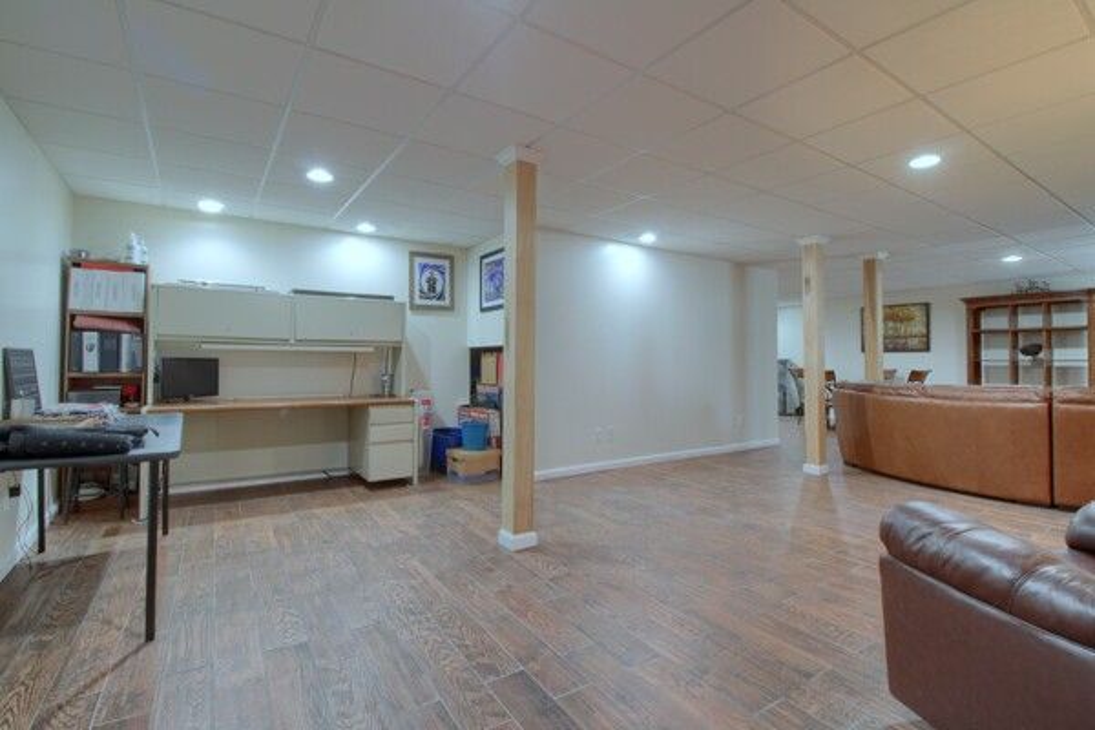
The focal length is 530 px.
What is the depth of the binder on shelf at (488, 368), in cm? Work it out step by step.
Opposite edges: (490, 351), (489, 384)
True span ~ 33.2 cm
Span in the image = sqrt((490 - 489)**2 + (384 - 351)**2) = 33 px
Distance = focal length * true span / span in the image = 530 * 33.2 / 33 = 533.2 cm
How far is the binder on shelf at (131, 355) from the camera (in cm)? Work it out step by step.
Opposite edges: (131, 332), (130, 373)
True span ~ 30.2 cm
Span in the image = sqrt((131 - 130)**2 + (373 - 332)**2) = 41 px
Distance = focal length * true span / span in the image = 530 * 30.2 / 41 = 390.4 cm
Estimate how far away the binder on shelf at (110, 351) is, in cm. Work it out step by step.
Opposite edges: (110, 331), (109, 372)
True span ~ 30.2 cm
Span in the image = sqrt((110 - 109)**2 + (372 - 331)**2) = 41 px
Distance = focal length * true span / span in the image = 530 * 30.2 / 41 = 390.4 cm
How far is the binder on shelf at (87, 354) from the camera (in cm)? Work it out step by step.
Opposite edges: (85, 330), (85, 373)
True span ~ 30.1 cm
Span in the image = 373 - 330 = 43 px
Distance = focal length * true span / span in the image = 530 * 30.1 / 43 = 371.0 cm
